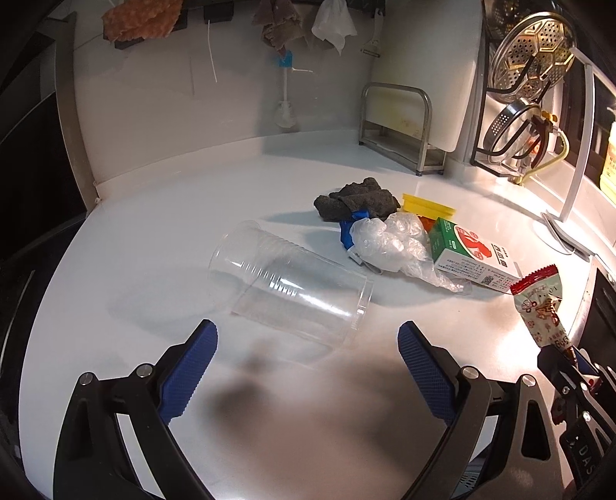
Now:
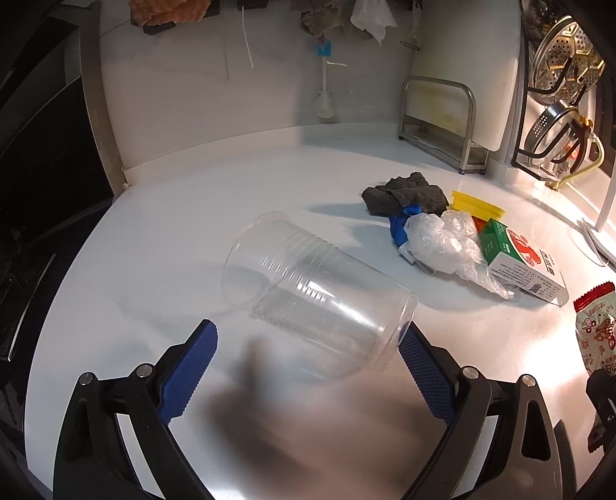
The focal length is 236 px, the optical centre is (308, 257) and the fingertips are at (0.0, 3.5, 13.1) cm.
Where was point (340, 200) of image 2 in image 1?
[296, 209]
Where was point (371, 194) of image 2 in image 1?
[322, 202]
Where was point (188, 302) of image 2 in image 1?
[175, 304]
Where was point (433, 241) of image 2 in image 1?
[374, 243]
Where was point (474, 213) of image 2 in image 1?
[424, 213]
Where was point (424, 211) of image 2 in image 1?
[371, 215]
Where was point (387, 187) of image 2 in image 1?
[339, 193]
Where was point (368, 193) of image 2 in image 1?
[319, 201]
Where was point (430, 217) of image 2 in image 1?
[373, 221]
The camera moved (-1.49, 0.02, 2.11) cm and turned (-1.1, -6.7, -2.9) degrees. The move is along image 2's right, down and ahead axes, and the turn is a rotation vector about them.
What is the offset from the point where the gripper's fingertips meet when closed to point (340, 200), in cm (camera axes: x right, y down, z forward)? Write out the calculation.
Same point in image 1: (296, 209)
Lens distortion: small
Without the rotation = (296, 209) rotated by (1.1, 6.7, 2.9) degrees = (326, 204)
Parallax in x = 326 - 340 = -14 px
Pixels from centre = 326 - 308 = 18 px
Depth = (focal length × move right - pixels from centre × move ahead) / parallax = (236 × (-1.49) - 18 × 2.11) / (-14) = (-351.64 - 37.98) / (-14) = -389.62 / (-14) = 27.8 cm
Right of the camera ≈ 4.0 cm
Down from the camera ≈ -6.9 cm
Offset = (right, down, depth) - fingertips = (4.0, -6.9, 27.8) - (0.0, 3.5, 13.1) = (4.0, -10.4, 14.7) cm
Between the fingers? no
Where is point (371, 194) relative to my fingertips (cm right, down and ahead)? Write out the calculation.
Same point in image 1: (322, 202)
Lens distortion: too large to triangulate
Estimated depth ≈ 22.4 cm
Right of the camera ≈ 6.3 cm
Down from the camera ≈ -6.3 cm
Offset = (right, down, depth) - fingertips = (6.3, -6.3, 22.4) - (0.0, 3.5, 13.1) = (6.3, -9.8, 9.3) cm
Between the fingers? no
